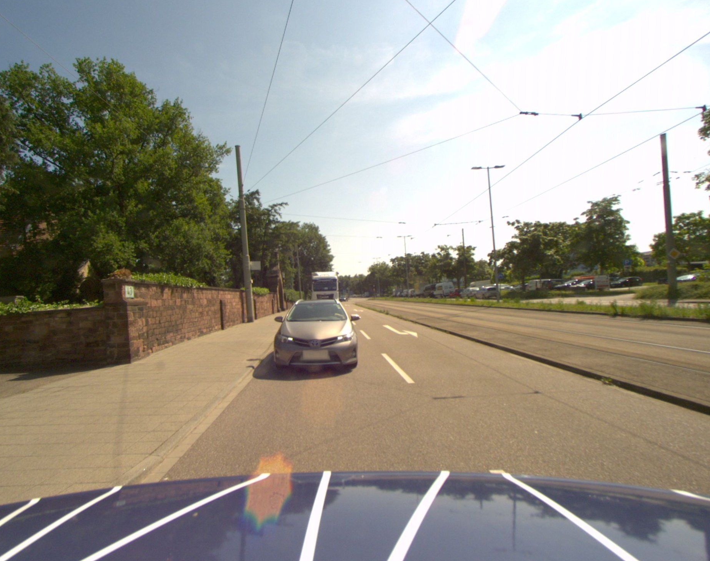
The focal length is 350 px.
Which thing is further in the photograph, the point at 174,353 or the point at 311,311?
the point at 174,353

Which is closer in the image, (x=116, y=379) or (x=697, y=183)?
(x=116, y=379)

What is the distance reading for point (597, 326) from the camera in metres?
12.9

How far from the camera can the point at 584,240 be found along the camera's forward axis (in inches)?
1554

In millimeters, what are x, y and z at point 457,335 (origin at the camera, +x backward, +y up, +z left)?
(-12617, -1964, -3554)

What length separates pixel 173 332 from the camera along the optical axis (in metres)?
10.8

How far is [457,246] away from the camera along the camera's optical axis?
198ft

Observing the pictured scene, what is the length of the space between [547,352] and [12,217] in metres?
30.1

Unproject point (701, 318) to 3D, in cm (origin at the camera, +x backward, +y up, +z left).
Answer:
(-1167, -120, -1062)

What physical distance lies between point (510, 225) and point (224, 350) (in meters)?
41.7

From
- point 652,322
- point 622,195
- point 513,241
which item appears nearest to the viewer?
point 652,322

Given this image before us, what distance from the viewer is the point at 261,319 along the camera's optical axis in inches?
922

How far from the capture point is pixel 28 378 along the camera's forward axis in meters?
7.39

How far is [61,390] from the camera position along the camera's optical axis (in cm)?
626

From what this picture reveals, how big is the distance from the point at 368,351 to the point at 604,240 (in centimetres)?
3740

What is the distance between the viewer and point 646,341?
9458mm

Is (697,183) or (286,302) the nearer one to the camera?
(697,183)

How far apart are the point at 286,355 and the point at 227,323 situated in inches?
438

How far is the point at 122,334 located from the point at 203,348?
2853 millimetres

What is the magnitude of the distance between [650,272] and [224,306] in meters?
69.7

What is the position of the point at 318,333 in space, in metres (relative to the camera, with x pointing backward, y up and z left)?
(-7.30, -1.13, 0.81)

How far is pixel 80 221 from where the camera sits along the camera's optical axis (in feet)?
63.0

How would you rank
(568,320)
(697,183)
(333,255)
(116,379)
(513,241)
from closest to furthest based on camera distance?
(116,379)
(568,320)
(697,183)
(513,241)
(333,255)
